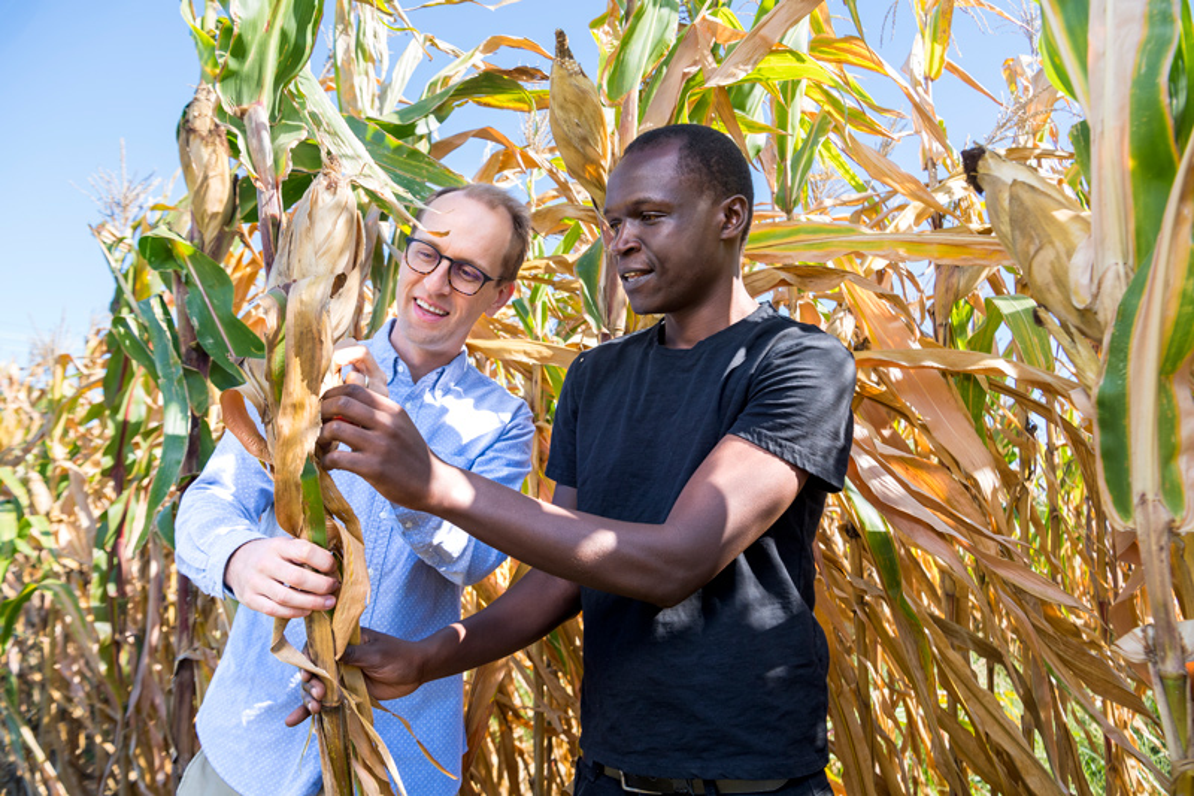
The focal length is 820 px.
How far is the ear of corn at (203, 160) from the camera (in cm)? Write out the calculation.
Edges: (196, 87), (221, 261)
True size ≈ 22.0 cm
Size in pixels = √((221 − 196)² + (261 − 87)²) = 176 px
Distance = focal length × true size ÷ size in pixels = 820 × 22.0 ÷ 176 = 102.5 cm
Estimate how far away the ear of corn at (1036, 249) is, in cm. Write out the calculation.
Edges: (980, 146), (1099, 342)
True size ≈ 15.9 cm
Size in pixels = √((1099 − 980)² + (342 − 146)²) = 229 px
Distance = focal length × true size ÷ size in pixels = 820 × 15.9 ÷ 229 = 56.9 cm
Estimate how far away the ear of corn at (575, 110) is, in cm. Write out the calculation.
Edges: (561, 29), (597, 210)
True size ≈ 25.9 cm
Size in pixels = √((597 − 561)² + (210 − 29)²) = 185 px
Distance = focal length × true size ÷ size in pixels = 820 × 25.9 ÷ 185 = 114.8 cm
